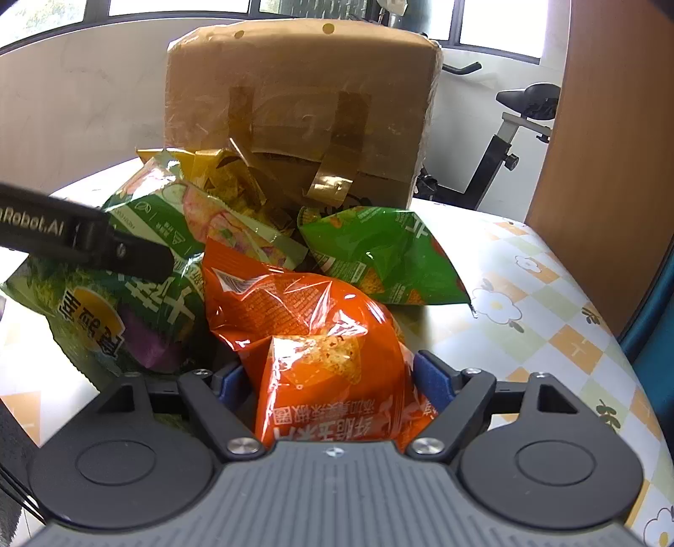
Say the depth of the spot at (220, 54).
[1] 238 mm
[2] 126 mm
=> 1
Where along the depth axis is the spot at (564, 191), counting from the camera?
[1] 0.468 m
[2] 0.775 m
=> 1
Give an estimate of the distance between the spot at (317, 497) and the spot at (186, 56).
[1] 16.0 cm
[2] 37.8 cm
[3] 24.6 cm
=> 2
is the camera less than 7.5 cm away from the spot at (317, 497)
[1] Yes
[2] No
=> 1
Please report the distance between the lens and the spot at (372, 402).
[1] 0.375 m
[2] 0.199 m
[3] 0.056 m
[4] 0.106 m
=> 4
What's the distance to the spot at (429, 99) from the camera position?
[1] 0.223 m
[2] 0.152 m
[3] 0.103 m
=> 1
